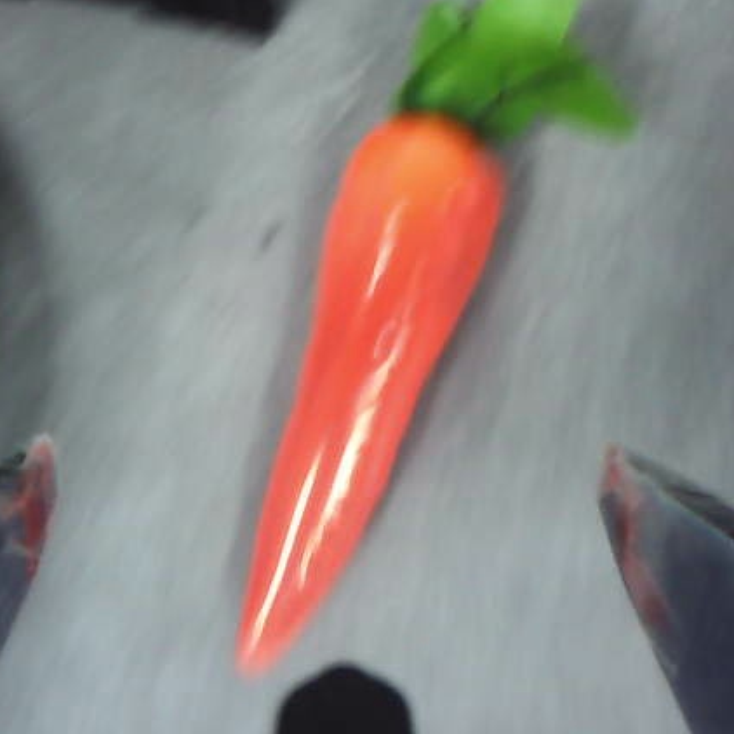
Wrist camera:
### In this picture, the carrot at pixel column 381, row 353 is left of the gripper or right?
right

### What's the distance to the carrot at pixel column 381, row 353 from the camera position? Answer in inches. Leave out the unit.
8

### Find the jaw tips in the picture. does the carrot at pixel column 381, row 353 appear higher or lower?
higher

